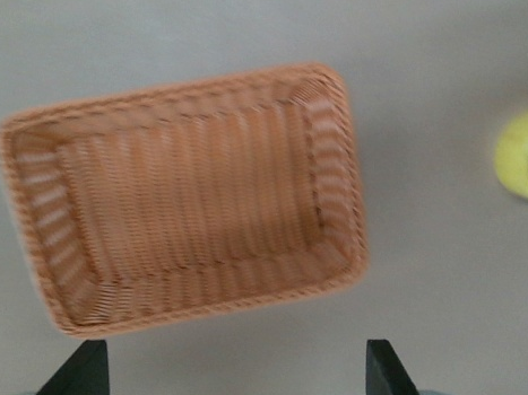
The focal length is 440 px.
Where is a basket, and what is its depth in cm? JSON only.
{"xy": [175, 202], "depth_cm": 50.3}
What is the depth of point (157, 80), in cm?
47.7
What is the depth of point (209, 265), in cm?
51.9
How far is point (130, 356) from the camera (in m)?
0.543
